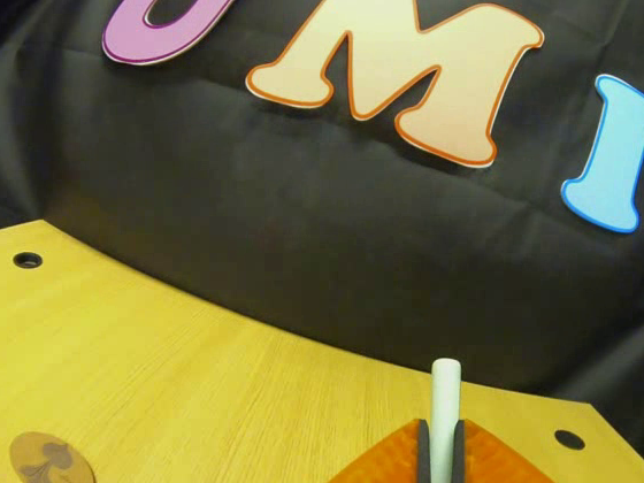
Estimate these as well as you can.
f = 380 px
[request] what is distance of the spot at pixel (x=186, y=343) to the camera
(Unit: mm) Digits only.
[reply] 426
[request] depth from camera for the spot at pixel (x=362, y=29)
(Unit: mm) Digits only.
[reply] 421
[request] Depth to the spot at pixel (x=353, y=280), please. (Unit: mm) Digits only.
[reply] 511
[request] How far does the spot at pixel (x=455, y=144) sit from the spot at pixel (x=186, y=343)? (Unit: mm) Digits only.
[reply] 450
[request] Please tell me the depth of the spot at pixel (x=519, y=234) as seen from the camera. (Unit: mm) Digits only.
[reply] 478
[request] At what distance from the camera does the spot at pixel (x=457, y=339) appear? (Unit: mm) Digits only.
[reply] 527
[request] Give me the depth of the spot at pixel (x=607, y=165). (Unit: mm) Digits only.
[reply] 438
